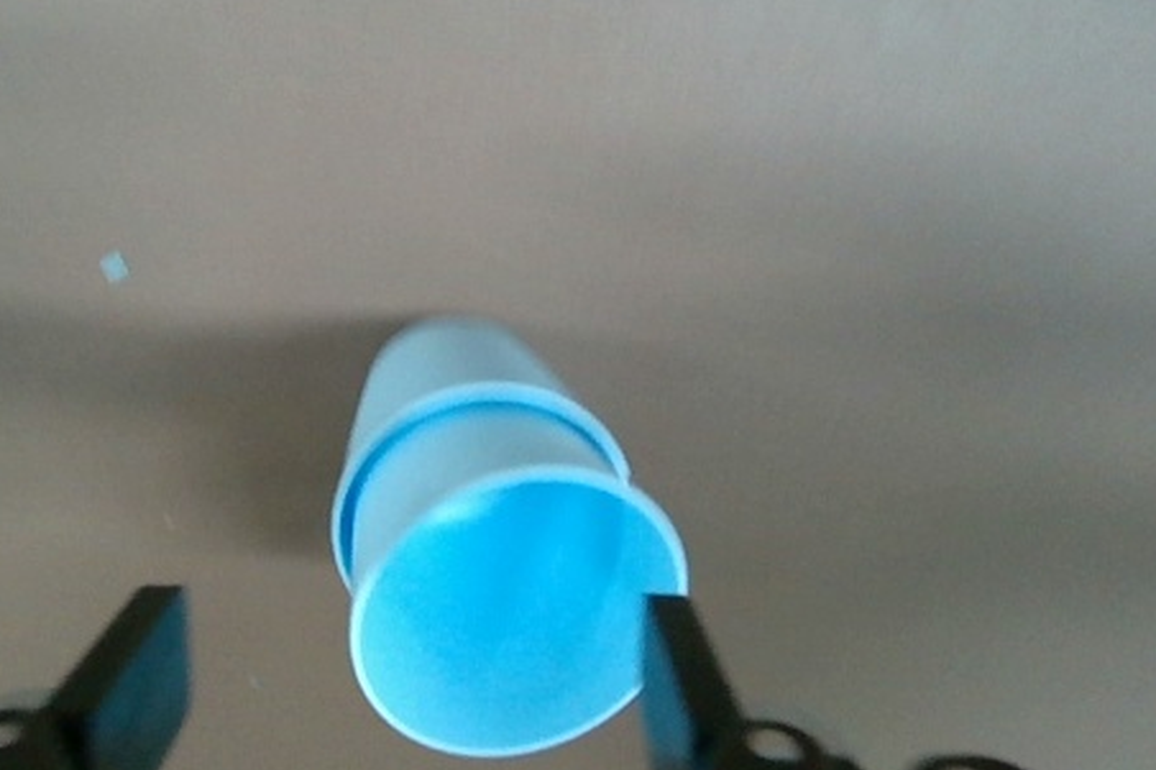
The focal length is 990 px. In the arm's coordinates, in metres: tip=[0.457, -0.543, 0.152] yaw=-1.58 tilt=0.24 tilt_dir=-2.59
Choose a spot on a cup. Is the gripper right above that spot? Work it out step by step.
Cup: pixel (533, 617)
Where the gripper would land: (398, 519)
Offset right in the image ≈ 0.034 m
Offset up in the image ≈ -0.047 m
Image right, in the arm's axes = (cos(yaw), sin(yaw)) = (cos(-1.58), sin(-1.58)) = (-0.009, -1.000)
Image up, in the arm's axes = (-sin(yaw), cos(yaw)) = (1.000, -0.009)
Move = offset right * image right + offset up * image up = 0.034 * (-0.009, -1.000) + (-0.047) * (1.000, -0.009) = (-0.047, -0.034) m
New position = tip + move = (0.457, -0.543) + (-0.047, -0.034) = (0.410, -0.577) m
Length of the move = sqrt((-0.047)^2 + (-0.034)^2) = 0.058 m
Lined up (within 0.02 m)? 0.058 >= 0.02, so no
